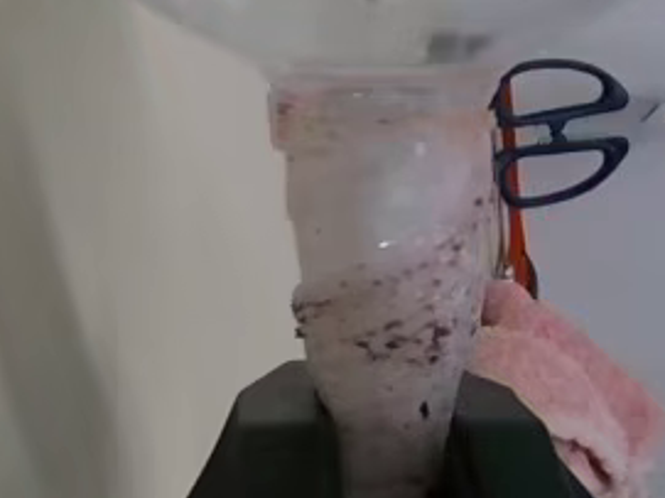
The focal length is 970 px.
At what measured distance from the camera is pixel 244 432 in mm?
76

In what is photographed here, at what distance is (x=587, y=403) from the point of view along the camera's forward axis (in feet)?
1.28

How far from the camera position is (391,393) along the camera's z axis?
74 millimetres

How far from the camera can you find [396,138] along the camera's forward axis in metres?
0.07

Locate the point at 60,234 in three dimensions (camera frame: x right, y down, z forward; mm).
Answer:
(-35, -2, 121)

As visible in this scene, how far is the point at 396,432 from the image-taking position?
7.6 centimetres

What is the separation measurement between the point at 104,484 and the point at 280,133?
2.87 inches

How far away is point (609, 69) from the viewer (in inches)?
24.46

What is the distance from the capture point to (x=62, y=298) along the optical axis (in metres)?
0.12

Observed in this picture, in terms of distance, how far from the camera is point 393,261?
0.230ft

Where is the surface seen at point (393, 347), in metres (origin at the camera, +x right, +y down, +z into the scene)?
(0.005, 0.007, 0.073)

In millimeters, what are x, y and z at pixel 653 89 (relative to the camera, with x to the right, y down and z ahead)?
(199, -99, 622)

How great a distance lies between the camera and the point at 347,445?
3.03 inches
